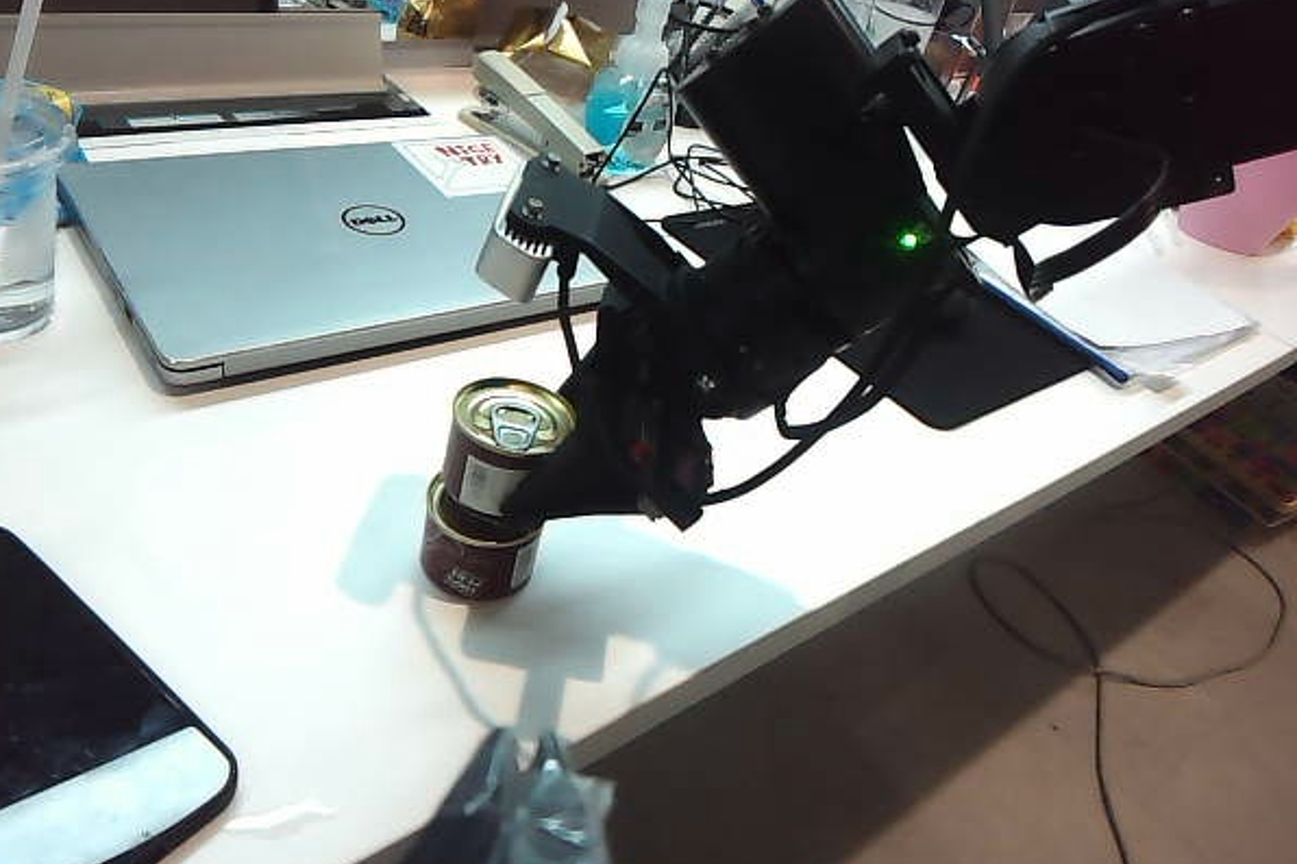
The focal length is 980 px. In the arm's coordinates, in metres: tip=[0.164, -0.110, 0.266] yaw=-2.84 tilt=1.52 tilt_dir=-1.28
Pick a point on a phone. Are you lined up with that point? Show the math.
Phone: pixel (62, 767)
Going straight down, the gripper lands: below the image
Offset right in the image ≈ -0.142 m
Offset up in the image ≈ 0.150 m
Image right, in the arm's axes = (cos(yaw), sin(yaw)) = (cos(-2.84), sin(-2.84)) = (-0.955, -0.297)
Image up, in the arm's axes = (-sin(yaw), cos(yaw)) = (0.297, -0.955)
Move = offset right * image right + offset up * image up = -0.142 * (-0.955, -0.297) + 0.150 * (0.297, -0.955) = (0.180, -0.101) m
Target = tip + move = (0.164, -0.110) + (0.180, -0.101) = (0.344, -0.211) m
Distance to move = sqrt(0.180^2 + (-0.101)^2) = 0.206 m
Lined up (within 0.02 m)? 0.206 >= 0.02, so no
